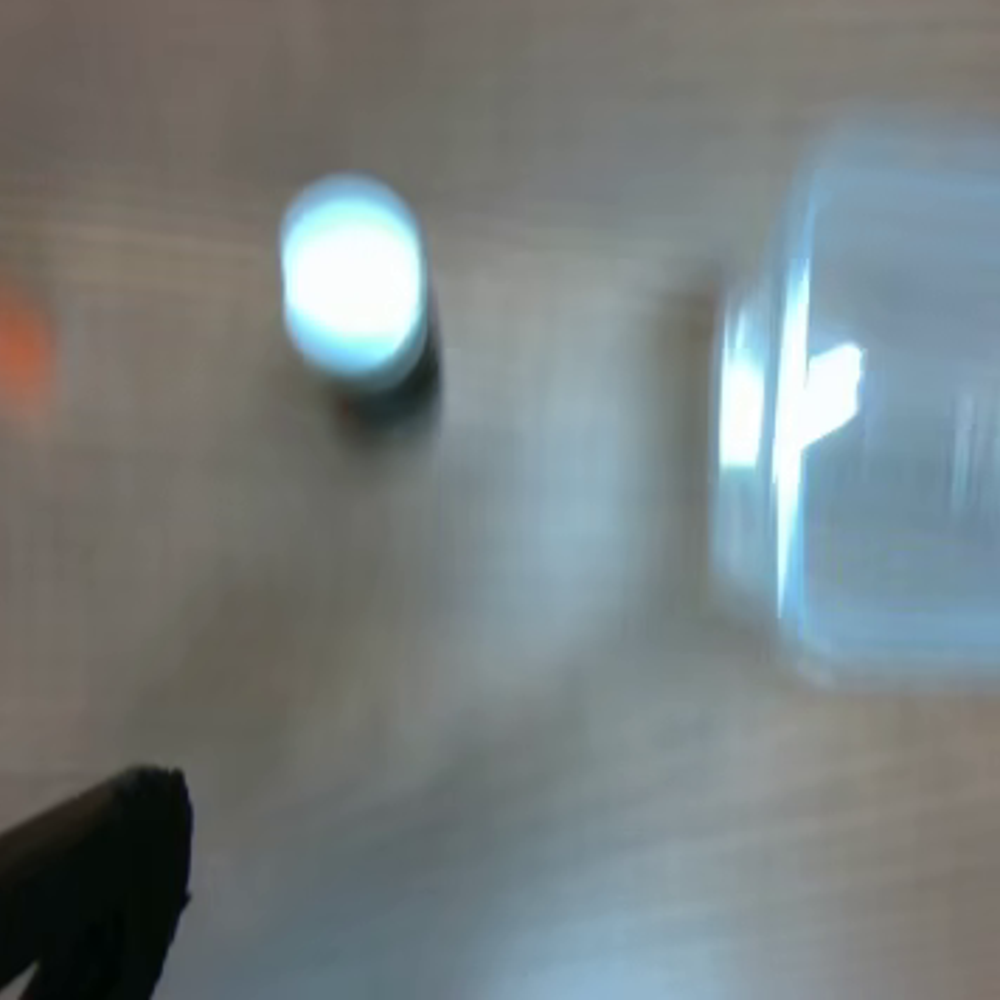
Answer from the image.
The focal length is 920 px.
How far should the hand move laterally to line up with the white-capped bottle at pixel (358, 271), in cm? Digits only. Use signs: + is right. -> -5.4
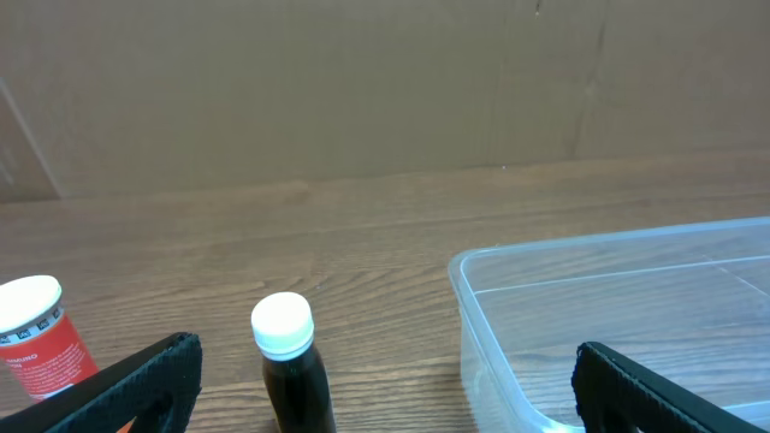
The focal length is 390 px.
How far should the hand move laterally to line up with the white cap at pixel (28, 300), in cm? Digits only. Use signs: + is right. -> -15.9
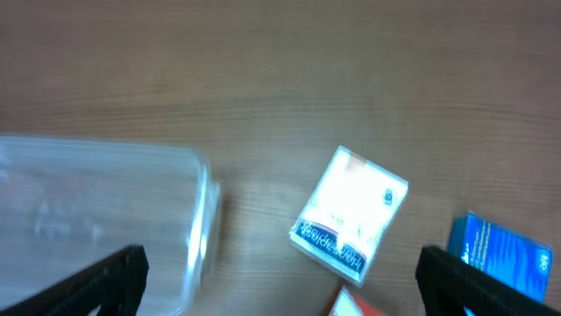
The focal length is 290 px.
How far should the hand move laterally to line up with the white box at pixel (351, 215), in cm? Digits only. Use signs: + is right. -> +7.1
